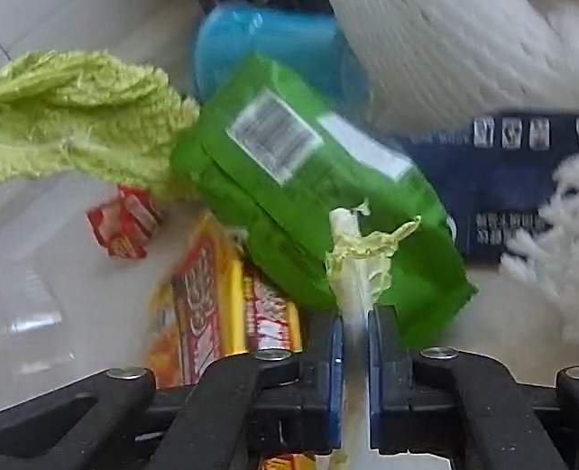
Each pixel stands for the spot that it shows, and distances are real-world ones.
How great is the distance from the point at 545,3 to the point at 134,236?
26.2 centimetres

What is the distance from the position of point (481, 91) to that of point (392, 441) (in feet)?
0.639

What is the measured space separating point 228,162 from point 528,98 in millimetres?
122

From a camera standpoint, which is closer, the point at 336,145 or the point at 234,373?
the point at 234,373

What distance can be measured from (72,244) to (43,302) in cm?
4.6

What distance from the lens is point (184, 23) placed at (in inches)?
17.42

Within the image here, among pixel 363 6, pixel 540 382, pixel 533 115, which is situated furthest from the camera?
pixel 363 6

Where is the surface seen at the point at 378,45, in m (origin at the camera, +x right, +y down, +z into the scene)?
(0.037, -0.080, 0.277)

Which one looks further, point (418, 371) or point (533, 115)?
point (533, 115)

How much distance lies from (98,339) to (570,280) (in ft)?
0.782

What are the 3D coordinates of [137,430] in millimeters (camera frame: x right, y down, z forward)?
(-20, 26, 84)

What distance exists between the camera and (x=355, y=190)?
0.716 feet

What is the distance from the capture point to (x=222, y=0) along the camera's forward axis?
15.68 inches

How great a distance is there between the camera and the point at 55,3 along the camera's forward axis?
406 mm

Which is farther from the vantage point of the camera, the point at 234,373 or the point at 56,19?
the point at 56,19

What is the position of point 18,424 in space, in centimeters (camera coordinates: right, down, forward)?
(-3.5, 2.5, 8.0)

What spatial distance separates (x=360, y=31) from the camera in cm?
28.1

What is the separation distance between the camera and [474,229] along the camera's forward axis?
24.6 cm

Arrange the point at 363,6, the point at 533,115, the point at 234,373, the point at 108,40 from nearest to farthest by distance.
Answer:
1. the point at 234,373
2. the point at 533,115
3. the point at 363,6
4. the point at 108,40

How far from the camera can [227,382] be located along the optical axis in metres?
0.091

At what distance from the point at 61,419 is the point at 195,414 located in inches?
0.73

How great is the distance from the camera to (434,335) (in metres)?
0.241

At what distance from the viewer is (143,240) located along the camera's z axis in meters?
0.364
